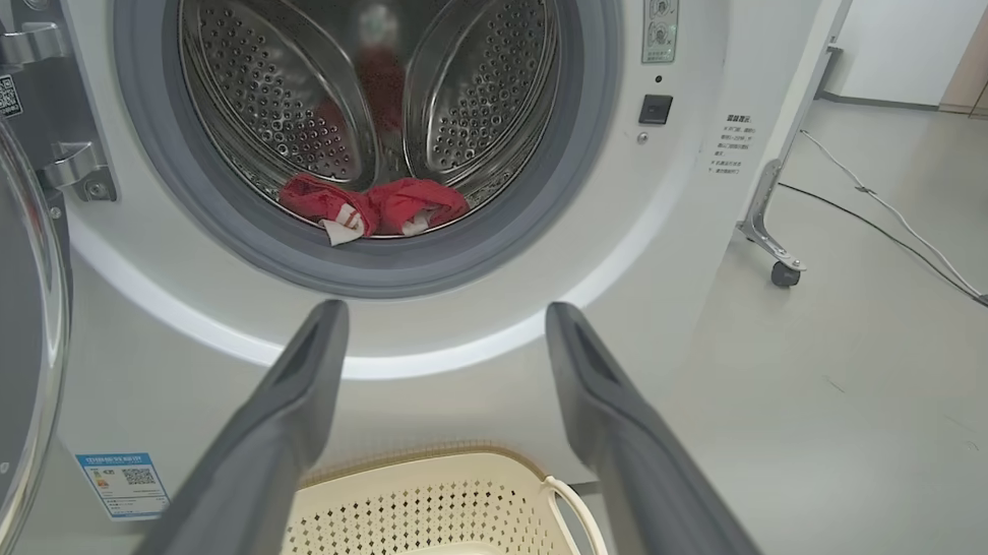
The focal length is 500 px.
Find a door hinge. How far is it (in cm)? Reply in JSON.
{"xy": [23, 61], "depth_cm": 25.0}
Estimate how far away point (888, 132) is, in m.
2.23
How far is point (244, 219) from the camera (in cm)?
34.9
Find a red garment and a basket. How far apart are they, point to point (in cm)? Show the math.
Red garment: at (412, 195), depth ≈ 43.8 cm
Basket: at (430, 531), depth ≈ 47.3 cm
Difference across the image ≈ 31.7 cm
Depth difference = 47.3 - 43.8 = 3.5 cm
Distance = sqrt(difference across the image^2 + depth difference^2) = sqrt(31.7^2 + 3.5^2) = 31.9 cm
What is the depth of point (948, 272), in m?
1.13
